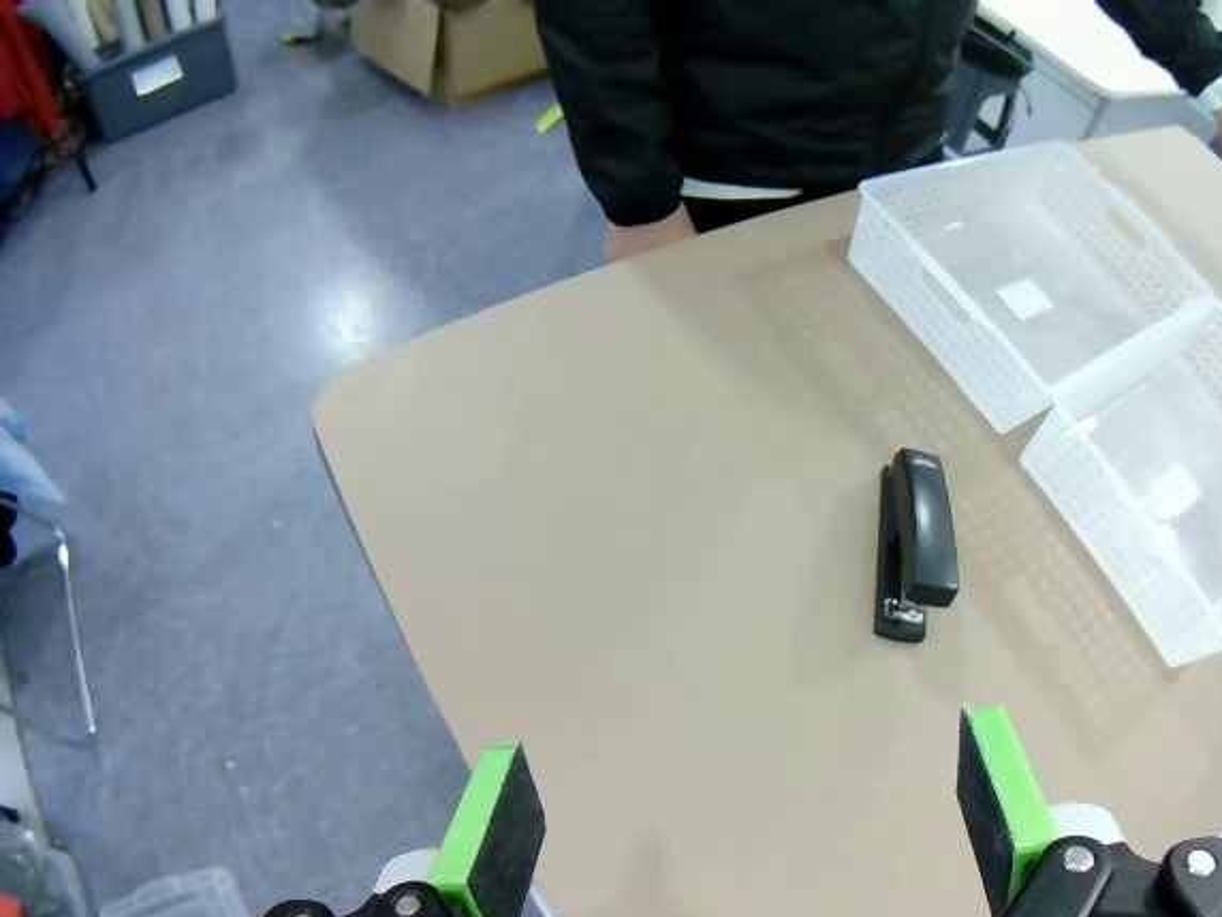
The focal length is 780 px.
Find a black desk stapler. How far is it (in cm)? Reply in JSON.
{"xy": [919, 554], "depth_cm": 42.2}
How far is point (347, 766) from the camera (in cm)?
118.9
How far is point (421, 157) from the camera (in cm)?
189.2
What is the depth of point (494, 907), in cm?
11.1
